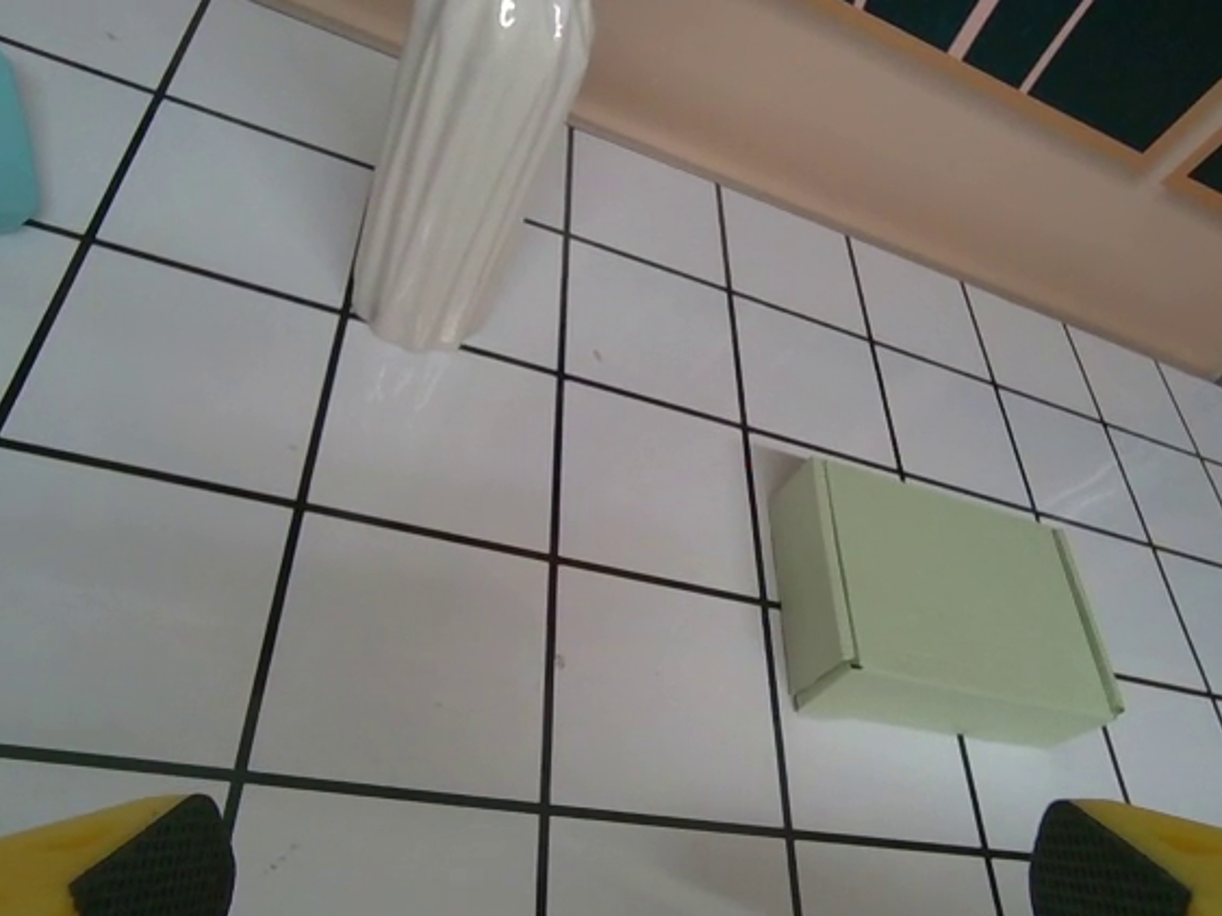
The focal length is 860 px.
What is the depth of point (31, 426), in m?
0.289
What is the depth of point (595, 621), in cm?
34.2
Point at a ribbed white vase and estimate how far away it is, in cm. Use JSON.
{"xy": [489, 74], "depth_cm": 26.8}
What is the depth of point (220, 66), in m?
0.414
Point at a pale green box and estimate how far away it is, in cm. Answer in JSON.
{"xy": [934, 606], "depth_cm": 36.7}
